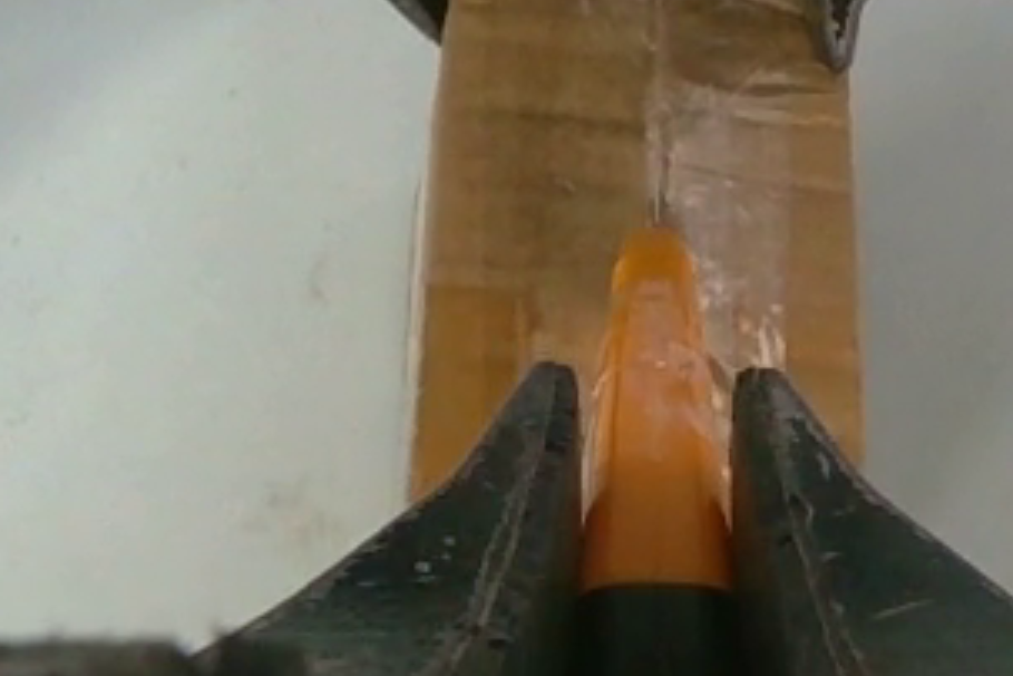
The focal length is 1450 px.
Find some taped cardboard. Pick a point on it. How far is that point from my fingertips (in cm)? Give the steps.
Where the fingertips would meet: pixel (656, 397), depth ≈ 14.9 cm
Taped cardboard: pixel (636, 88), depth ≈ 24.9 cm
Forward = object depth - fingertip depth = 24.9 - 14.9 = 10.0 cm
Right of the fingertips ≈ -0.4 cm
Down from the fingertips ≈ -4.1 cm
Straight-line distance = √(forward² + right² + down²) = √(10.0² + (-0.4)² + (-4.1)²) = 10.8 cm
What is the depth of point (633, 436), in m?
0.126
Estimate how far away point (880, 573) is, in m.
0.091
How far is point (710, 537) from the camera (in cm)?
11.7
